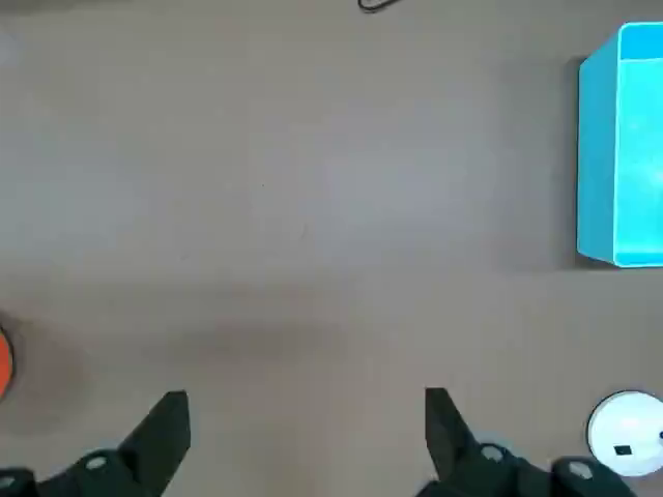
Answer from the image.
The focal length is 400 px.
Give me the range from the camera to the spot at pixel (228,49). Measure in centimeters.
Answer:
It's about 61.9 cm away.
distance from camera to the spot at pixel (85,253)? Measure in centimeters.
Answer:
Its depth is about 64.3 cm.
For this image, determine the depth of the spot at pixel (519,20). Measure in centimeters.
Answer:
61.1 cm or so.
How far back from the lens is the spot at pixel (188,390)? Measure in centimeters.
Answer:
The camera is 65.6 cm from the spot at pixel (188,390).
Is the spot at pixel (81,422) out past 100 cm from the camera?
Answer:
No.
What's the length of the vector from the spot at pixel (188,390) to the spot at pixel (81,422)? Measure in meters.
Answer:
roughly 0.189 m
